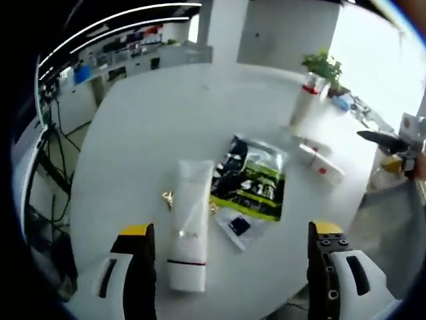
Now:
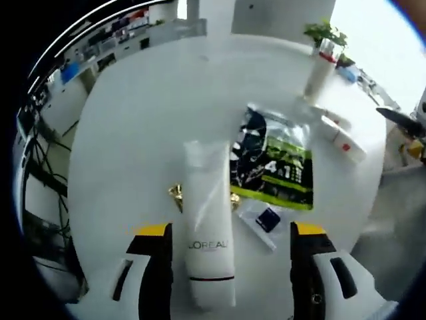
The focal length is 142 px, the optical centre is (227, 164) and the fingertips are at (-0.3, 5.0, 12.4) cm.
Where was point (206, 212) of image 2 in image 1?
[189, 215]
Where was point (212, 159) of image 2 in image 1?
[199, 175]
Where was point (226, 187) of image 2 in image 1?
[207, 197]
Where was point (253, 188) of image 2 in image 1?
[229, 200]
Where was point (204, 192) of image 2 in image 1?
[190, 200]
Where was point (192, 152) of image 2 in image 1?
[184, 168]
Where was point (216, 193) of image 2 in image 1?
[199, 202]
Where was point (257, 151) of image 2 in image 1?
[237, 172]
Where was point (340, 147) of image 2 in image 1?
[317, 170]
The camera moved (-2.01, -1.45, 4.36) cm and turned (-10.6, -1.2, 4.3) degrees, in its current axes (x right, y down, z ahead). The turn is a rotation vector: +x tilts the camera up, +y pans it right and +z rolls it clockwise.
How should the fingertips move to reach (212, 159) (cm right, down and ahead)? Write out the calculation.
In image 1: (199, 175)
Lens distortion: too large to triangulate
Depth: about 16.0 cm
Right of the camera = (x - centre x) * depth / focal length = (212 - 227) * 16.0 / 142 = -1.7 cm
Down from the camera = (y - centre y) * depth / focal length = (159 - 164) * 16.0 / 142 = -0.6 cm
From the fingertips = (right, down, depth) - fingertips = (-1.7, -0.6, 16.0) - (-0.3, 5.0, 12.4) = (-1.4, -5.6, 3.6) cm
Would closing now pinch that exact spot? no
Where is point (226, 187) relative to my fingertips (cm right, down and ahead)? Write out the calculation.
In image 1: (207, 197)
Lens distortion: small
With the camera's turn undone = (207, 197) rotated by (10.6, 1.2, -4.3) degrees = (212, 171)
Disparity in y = 171 - 187 = -16 px
Pixels from centre = 171 - 164 = 7 px
Depth = (focal length * move down - pixels from centre * move ahead) / disparity = (142 * (-1.45) - 7 * 4.36) / (-16) = (-205.9 - 30.52) / (-16) = -236.42 / (-16) = 14.8 cm
Right of the camera = (x - centre x) * depth / focal length = (226 - 227) * 14.8 / 142 = -0.1 cm
Down from the camera = (y - centre y) * depth / focal length = (187 - 164) * 14.8 / 142 = 2.4 cm
From the fingertips = (right, down, depth) - fingertips = (-0.1, 2.4, 14.8) - (-0.3, 5.0, 12.4) = (0.2, -2.6, 2.4) cm
Would closing now pinch that exact spot? no
